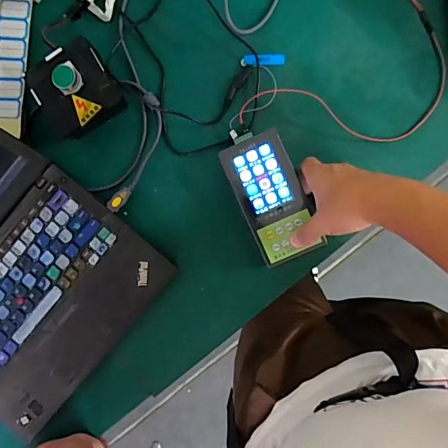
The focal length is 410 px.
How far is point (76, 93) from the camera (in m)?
0.46
